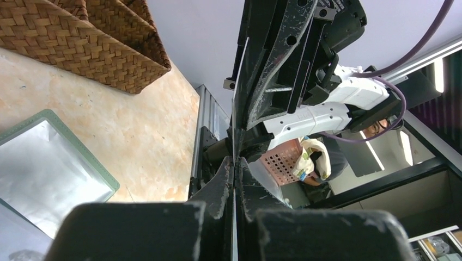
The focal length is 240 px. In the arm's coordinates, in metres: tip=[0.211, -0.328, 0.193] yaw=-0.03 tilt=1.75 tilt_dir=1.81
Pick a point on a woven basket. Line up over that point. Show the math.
Woven basket: at (92, 37)
Going straight down, the gripper lands at: (59, 255)
Error right in the picture ≈ -0.131 m, ignoring height (the point only appears right of the landing spot because of the viewpoint)
Error up in the picture ≈ 0.166 m
Picture right, in the arm's axes = (cos(yaw), sin(yaw)) = (cos(-0.03), sin(-0.03)) = (1.000, -0.030)
Picture up, in the arm's axes = (-sin(yaw), cos(yaw)) = (0.030, 1.000)
Move = error right × picture right + error up × picture up = -0.131 × (1.000, -0.030) + 0.166 × (0.030, 1.000) = (-0.126, 0.170) m
New position = tip + move = (0.211, -0.328) + (-0.126, 0.170) = (0.085, -0.158) m
Length of the move = √((-0.126)² + 0.170²) = 0.212 m
Lined up to begin with (within 0.02 m)? 0.212 ≥ 0.02, so no
